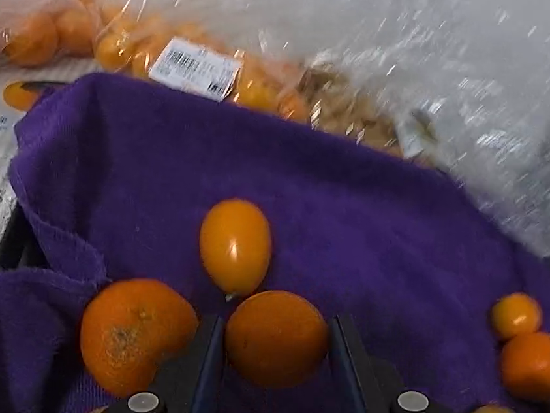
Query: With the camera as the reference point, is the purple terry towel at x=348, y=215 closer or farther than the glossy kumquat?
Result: Farther.
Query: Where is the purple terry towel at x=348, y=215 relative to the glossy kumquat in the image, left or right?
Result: Right.
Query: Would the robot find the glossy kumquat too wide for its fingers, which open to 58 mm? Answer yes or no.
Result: No.
